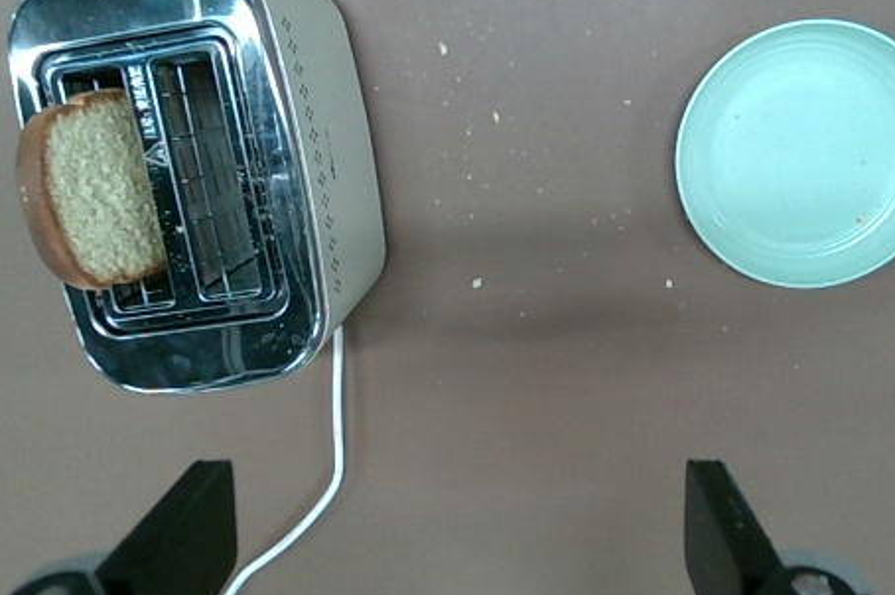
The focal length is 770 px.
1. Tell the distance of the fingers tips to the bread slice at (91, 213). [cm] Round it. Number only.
32
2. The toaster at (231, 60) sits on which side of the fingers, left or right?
left
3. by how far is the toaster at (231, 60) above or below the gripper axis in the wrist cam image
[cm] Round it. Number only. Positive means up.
+11
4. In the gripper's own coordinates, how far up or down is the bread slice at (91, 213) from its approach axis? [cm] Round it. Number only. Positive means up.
+3
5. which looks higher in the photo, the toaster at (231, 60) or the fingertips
the toaster at (231, 60)
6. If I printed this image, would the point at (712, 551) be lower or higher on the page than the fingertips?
lower
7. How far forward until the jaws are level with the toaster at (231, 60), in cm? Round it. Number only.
26
